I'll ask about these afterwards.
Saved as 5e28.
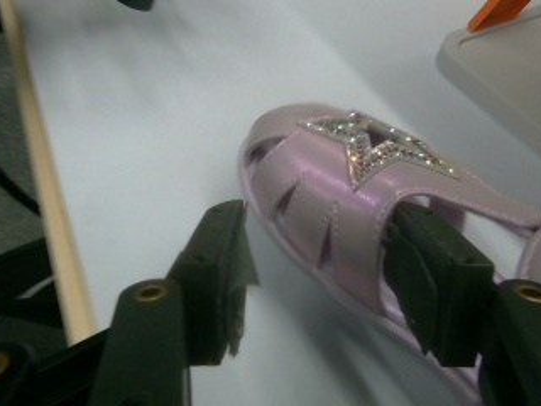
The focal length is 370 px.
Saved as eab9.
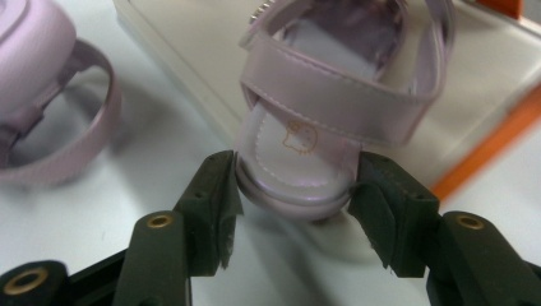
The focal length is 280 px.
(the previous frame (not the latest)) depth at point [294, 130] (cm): 11
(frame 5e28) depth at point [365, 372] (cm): 13
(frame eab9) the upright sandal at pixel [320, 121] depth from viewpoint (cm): 8
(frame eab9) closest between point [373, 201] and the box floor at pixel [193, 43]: point [373, 201]
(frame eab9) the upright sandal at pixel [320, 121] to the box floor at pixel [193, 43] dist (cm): 13
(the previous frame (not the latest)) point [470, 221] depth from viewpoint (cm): 16
